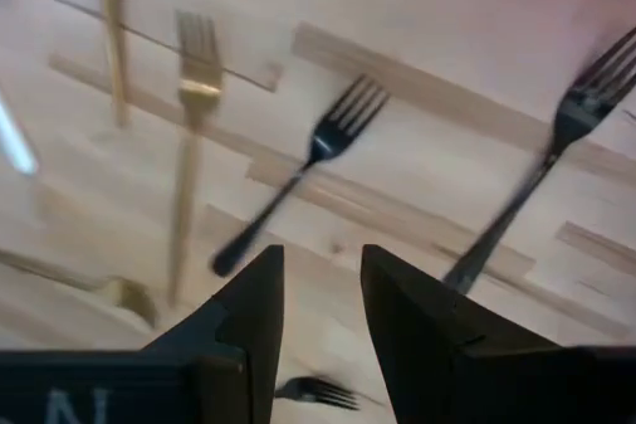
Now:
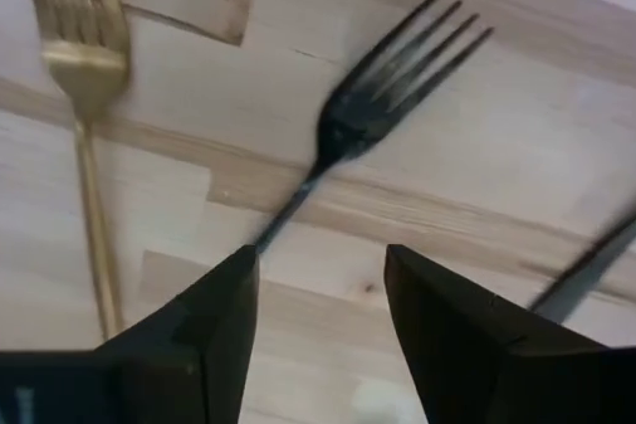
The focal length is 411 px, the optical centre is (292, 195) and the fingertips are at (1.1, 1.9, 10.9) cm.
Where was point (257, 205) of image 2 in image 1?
[272, 183]
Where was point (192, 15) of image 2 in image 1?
[254, 76]
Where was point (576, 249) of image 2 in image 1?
[470, 241]
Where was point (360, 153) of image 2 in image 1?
[331, 158]
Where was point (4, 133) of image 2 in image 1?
[149, 125]
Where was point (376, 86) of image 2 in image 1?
[340, 119]
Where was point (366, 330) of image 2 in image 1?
[334, 282]
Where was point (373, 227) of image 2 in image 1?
[339, 205]
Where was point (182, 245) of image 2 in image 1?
[227, 203]
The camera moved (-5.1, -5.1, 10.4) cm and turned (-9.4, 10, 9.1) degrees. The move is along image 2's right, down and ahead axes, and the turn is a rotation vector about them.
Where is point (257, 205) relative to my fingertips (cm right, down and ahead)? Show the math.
Match in image 1: (272, 183)
Lens distortion: small
Corrected for the turn = (272, 183) rotated by (9.4, -10, -9.1) degrees = (191, 123)
Disparity in y = 123 - 205 = -82 px
Pixels from centre = 123 - 195 = -72 px
Depth = (focal length * move down - pixels from centre * move ahead) / disparity = (411 * (-5.1) - (-72) * 10.4) / (-82) = (-2096.1 - (-748.8)) / (-82) = -1347.3 / (-82) = 16.4 cm
Right of the camera = (x - centre x) * depth / focal length = (257 - 292) * 16.4 / 411 = -1.4 cm
Down from the camera = (y - centre y) * depth / focal length = (205 - 195) * 16.4 / 411 = 0.4 cm
From the fingertips = (right, down, depth) - fingertips = (-1.4, 0.4, 16.4) - (1.1, 1.9, 10.9) = (-2.5, -1.5, 5.5) cm
If I closed now, would that point be between the fingertips? no
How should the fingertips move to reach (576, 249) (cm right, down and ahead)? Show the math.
Match in image 1: (470, 241)
Lens distortion: small
Corrected for the turn = (470, 241) rotated by (9.4, -10, -9.1) degrees = (390, 151)
Disparity in x = 390 - 576 = -186 px
Pixels from centre = 390 - 292 = 98 px
Depth = (focal length * move right - pixels from centre * move ahead) / disparity = (411 * (-5.1) - 98 * 10.4) / (-186) = (-2096.1 - 1019.2) / (-186) = -3115.3 / (-186) = 16.7 cm
Right of the camera = (x - centre x) * depth / focal length = (576 - 292) * 16.7 / 411 = 11.5 cm
Down from the camera = (y - centre y) * depth / focal length = (249 - 195) * 16.7 / 411 = 2.2 cm
From the fingertips = (right, down, depth) - fingertips = (11.5, 2.2, 16.7) - (1.1, 1.9, 10.9) = (10.4, 0.3, 5.8) cm
If I closed now, would that point be between the fingertips? no
